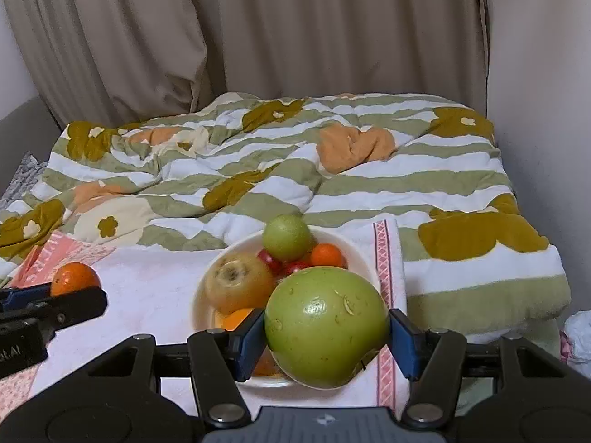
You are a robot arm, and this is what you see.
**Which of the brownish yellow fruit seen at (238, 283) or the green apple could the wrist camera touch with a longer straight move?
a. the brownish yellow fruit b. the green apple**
a.

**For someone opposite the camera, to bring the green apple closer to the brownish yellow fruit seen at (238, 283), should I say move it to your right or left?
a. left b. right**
b.

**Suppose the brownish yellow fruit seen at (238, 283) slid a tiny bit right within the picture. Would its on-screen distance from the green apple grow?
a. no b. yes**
a.

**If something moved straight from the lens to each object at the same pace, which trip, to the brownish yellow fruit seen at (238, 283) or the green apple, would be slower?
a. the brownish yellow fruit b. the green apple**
a.

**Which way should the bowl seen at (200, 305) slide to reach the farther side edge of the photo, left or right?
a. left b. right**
b.

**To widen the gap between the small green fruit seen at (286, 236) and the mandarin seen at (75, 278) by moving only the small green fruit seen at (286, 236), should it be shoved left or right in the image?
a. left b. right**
b.

